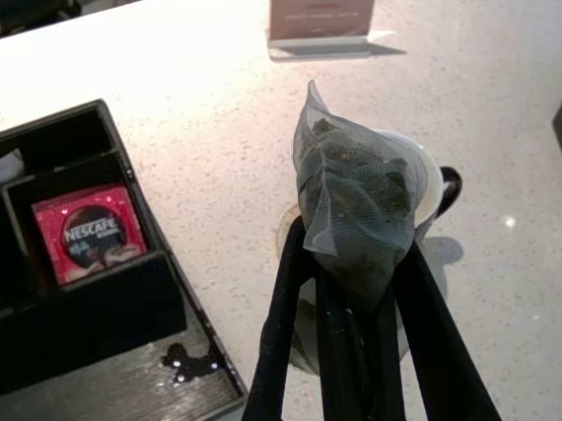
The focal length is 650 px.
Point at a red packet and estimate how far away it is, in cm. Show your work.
Location: (88, 221)
Opposite edges: (46, 245), (135, 214)
Size in the image = √((135 - 46)² + (245 - 214)²) = 94 px
Physical size ≈ 6.5 cm
Depth = focal length · physical size / size in the image = 650 · 6.5 / 94 = 44.9 cm
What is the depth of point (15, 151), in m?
0.421
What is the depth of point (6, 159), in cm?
42.0
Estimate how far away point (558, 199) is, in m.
0.558
